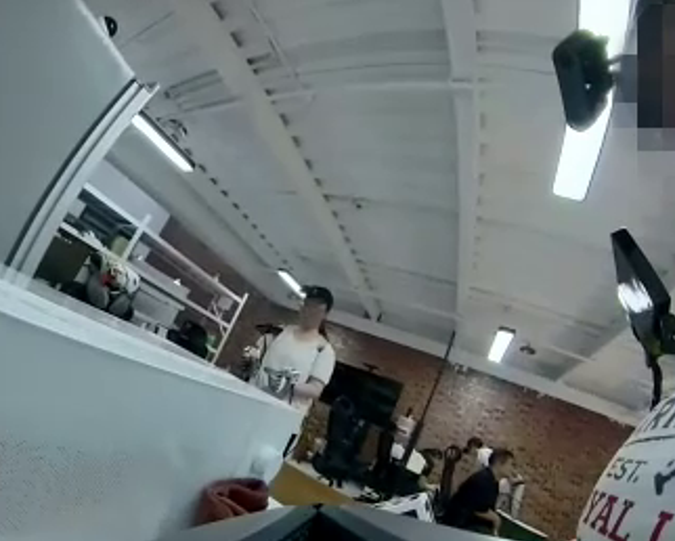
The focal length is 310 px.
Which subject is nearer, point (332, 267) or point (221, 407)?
point (221, 407)

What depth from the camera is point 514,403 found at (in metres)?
4.237

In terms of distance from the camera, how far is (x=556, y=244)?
2520 millimetres

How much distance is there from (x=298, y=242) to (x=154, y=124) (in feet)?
8.185

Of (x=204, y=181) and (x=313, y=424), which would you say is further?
(x=313, y=424)

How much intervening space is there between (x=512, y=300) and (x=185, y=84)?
159.12 inches

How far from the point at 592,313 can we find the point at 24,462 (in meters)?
4.107

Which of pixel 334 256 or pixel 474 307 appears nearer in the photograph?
pixel 474 307

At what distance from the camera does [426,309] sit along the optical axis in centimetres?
449.7

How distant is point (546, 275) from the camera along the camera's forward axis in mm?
2922

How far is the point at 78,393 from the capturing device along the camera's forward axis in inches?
5.34

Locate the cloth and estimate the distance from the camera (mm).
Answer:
[229, 500], 230 mm

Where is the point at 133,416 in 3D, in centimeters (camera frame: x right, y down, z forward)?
(-13.6, 9.0, 16.8)

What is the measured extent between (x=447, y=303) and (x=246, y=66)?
12.053 feet

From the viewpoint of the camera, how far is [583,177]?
1.464 meters

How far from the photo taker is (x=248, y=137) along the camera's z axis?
3016 millimetres

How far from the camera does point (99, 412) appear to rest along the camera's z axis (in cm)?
14.7

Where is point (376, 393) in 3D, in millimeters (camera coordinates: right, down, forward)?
(599, 1784, 4413)
